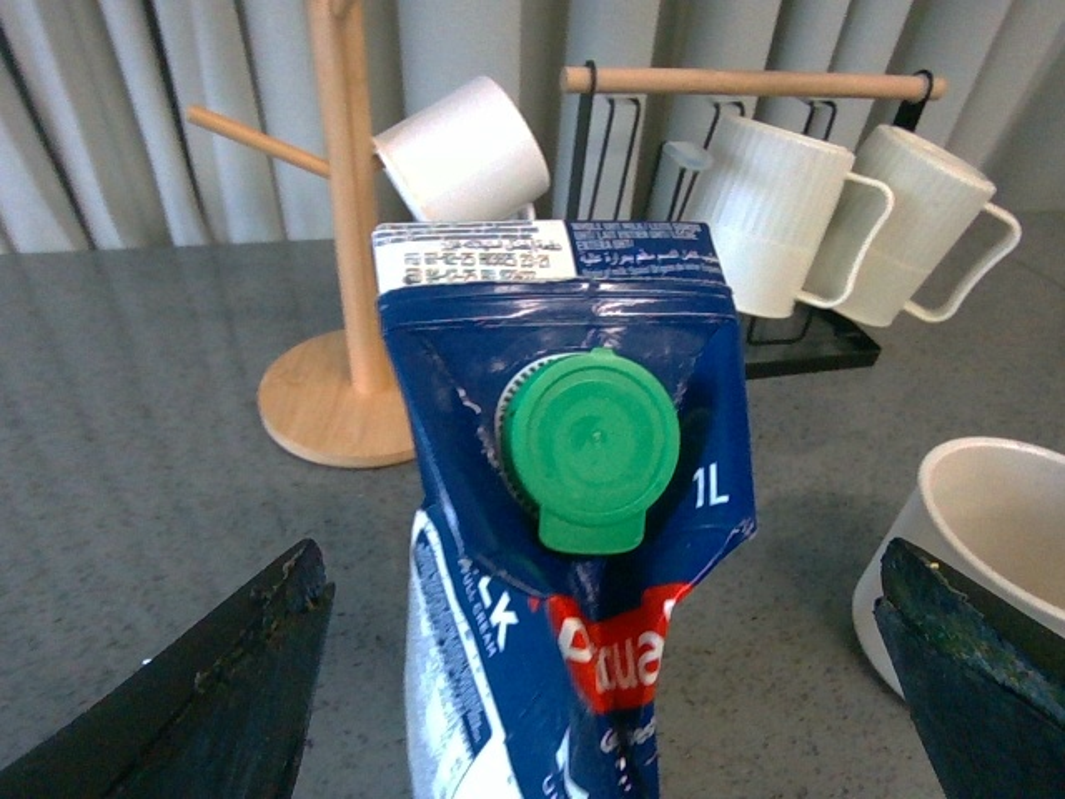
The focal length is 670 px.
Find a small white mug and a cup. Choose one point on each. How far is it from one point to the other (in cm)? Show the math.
Small white mug: pixel (771, 187), depth ≈ 35.0 cm
Cup: pixel (463, 158), depth ≈ 30.8 cm
Difference in the image plane ≈ 15.9 cm
Depth difference = 35.0 - 30.8 = 4.2 cm
Straight-line distance = √(difference in the image plane² + depth difference²) = √(15.9² + 4.2²) = 16.4 cm
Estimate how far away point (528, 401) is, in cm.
10.9
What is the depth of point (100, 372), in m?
0.402
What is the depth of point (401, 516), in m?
0.333
